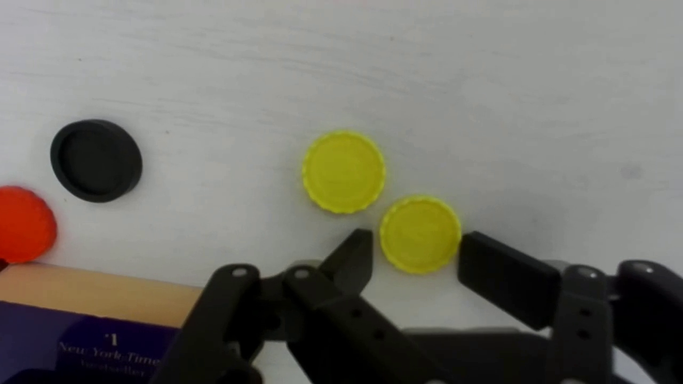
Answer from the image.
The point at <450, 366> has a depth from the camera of 0.08 m.
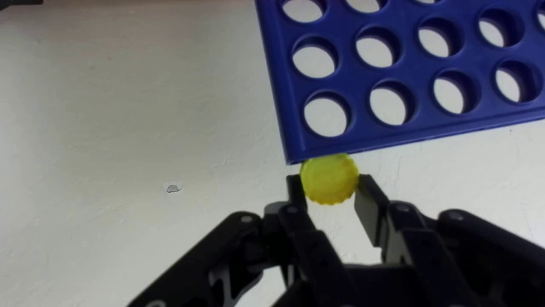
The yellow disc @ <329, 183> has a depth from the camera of 0.15 m.
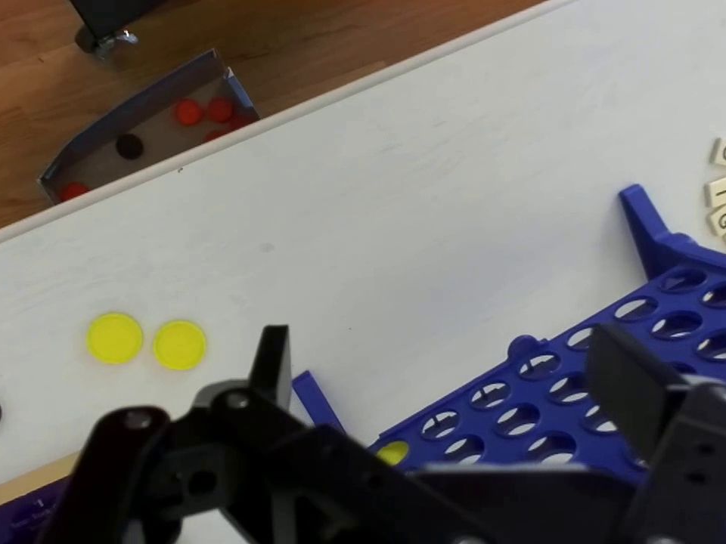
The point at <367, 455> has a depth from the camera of 0.09 m.
